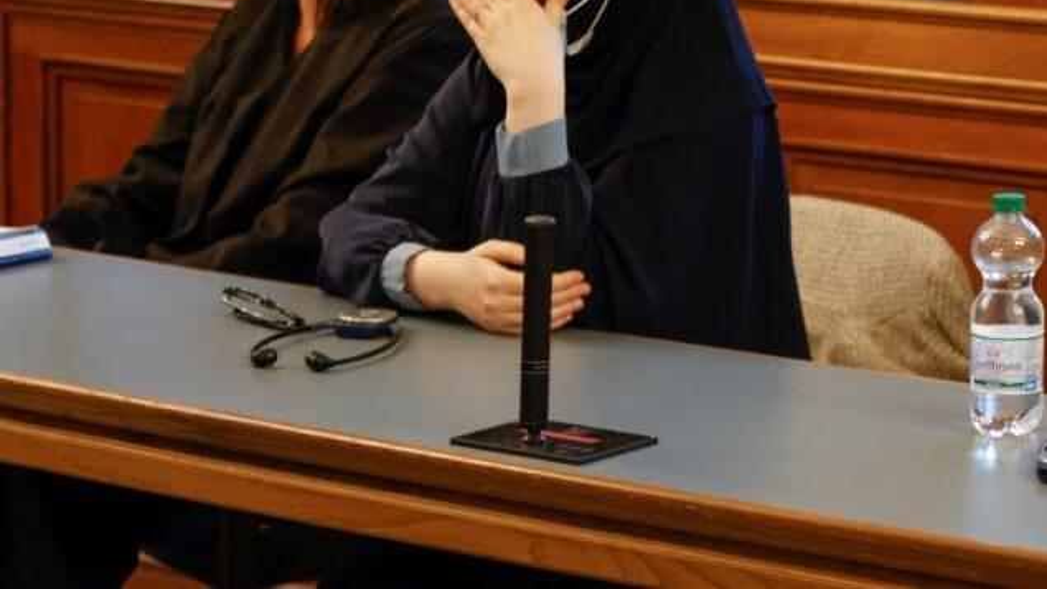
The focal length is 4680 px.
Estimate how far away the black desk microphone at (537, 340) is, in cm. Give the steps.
Edges: (552, 217), (552, 463)
True span parallel to the image plane ≈ 23.4 cm
Span in the image = 463 − 217 = 246 px
Depth = focal length × true span / span in the image = 4680 × 23.4 / 246 = 445.2 cm
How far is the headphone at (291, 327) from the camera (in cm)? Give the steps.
Edges: (220, 301), (404, 332)
True span parallel to the image plane ≈ 20.8 cm
Span in the image = √((404 − 220)² + (332 − 301)²) = 187 px
Depth = focal length × true span / span in the image = 4680 × 20.8 / 187 = 520.6 cm
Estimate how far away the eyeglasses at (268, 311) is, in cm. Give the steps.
Edges: (219, 293), (306, 325)
True span parallel to the image plane ≈ 10.6 cm
Span in the image = √((306 − 219)² + (325 − 293)²) = 93 px
Depth = focal length × true span / span in the image = 4680 × 10.6 / 93 = 533.4 cm
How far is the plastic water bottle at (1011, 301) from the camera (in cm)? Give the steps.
Edges: (1006, 192), (1006, 437)
True span parallel to the image plane ≈ 23.7 cm
Span in the image = 437 − 192 = 245 px
Depth = focal length × true span / span in the image = 4680 × 23.7 / 245 = 452.7 cm
